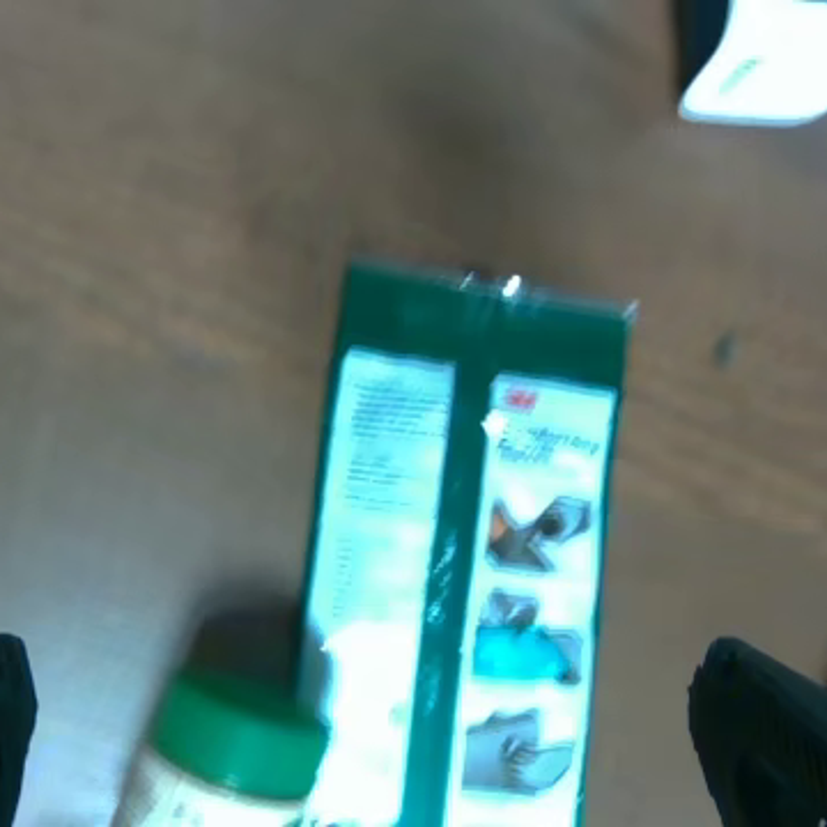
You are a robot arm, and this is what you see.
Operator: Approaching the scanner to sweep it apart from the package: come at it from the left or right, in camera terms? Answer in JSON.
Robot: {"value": "left"}
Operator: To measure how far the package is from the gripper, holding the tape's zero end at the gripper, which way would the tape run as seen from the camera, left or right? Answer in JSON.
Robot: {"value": "right"}
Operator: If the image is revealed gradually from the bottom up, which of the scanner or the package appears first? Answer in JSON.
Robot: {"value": "the package"}
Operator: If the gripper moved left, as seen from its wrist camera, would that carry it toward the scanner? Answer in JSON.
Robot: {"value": "no"}
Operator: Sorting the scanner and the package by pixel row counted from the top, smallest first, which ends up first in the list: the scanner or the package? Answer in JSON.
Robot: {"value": "the scanner"}
